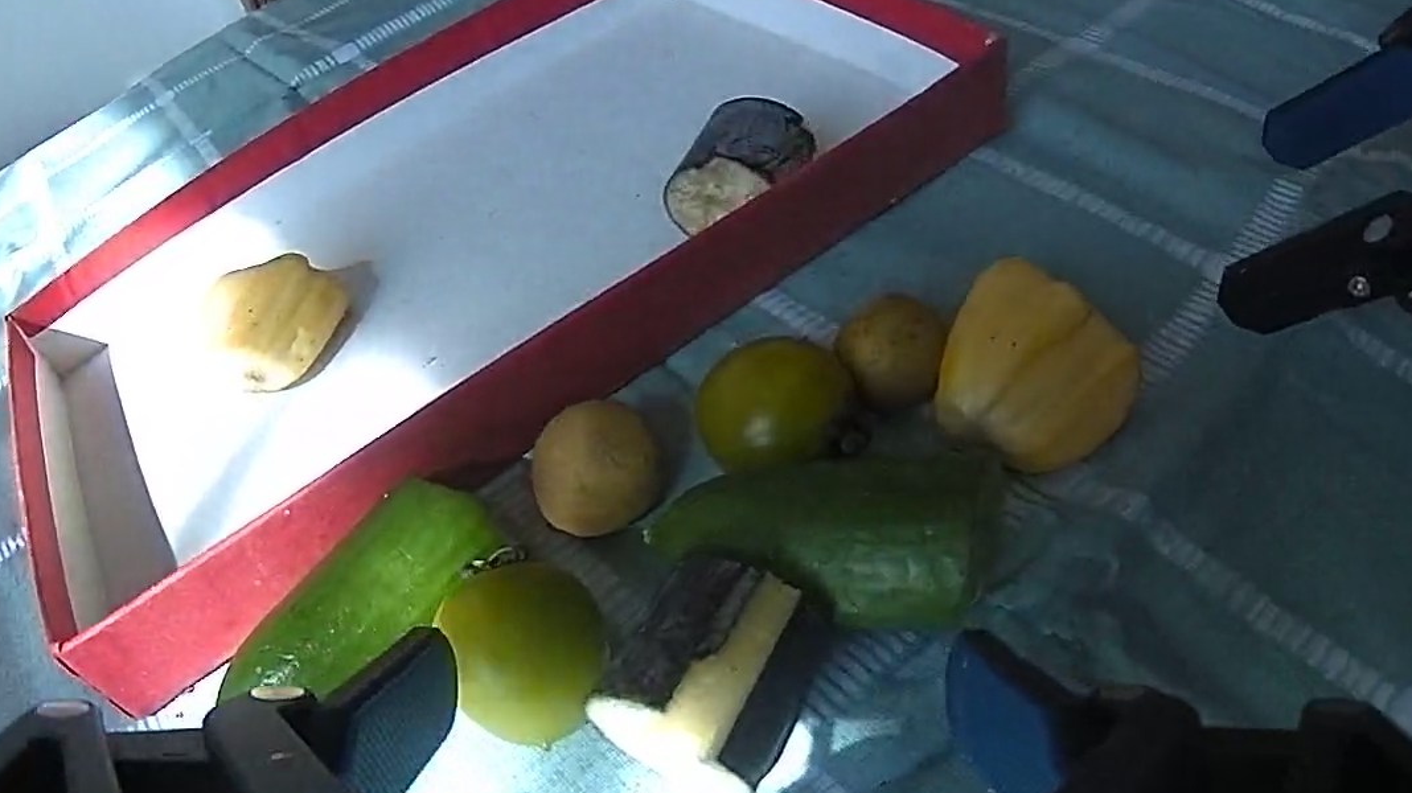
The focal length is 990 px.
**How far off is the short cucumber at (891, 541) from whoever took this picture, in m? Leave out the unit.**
0.17

